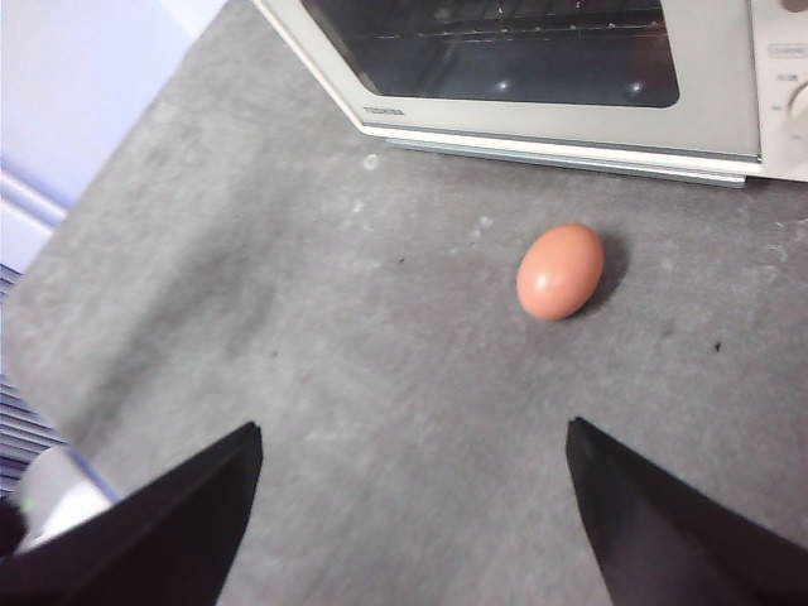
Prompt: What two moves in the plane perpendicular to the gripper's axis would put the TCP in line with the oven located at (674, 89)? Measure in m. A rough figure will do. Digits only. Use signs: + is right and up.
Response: [0.12, 0.07]

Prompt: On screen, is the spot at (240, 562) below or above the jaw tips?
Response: below

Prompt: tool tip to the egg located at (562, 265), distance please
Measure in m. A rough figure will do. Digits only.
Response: 0.21

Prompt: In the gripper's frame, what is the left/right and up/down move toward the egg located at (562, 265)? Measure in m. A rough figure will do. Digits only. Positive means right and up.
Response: [0.08, -0.02]

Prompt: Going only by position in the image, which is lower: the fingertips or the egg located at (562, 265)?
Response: the fingertips

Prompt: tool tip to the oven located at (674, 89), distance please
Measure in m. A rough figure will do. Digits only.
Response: 0.23

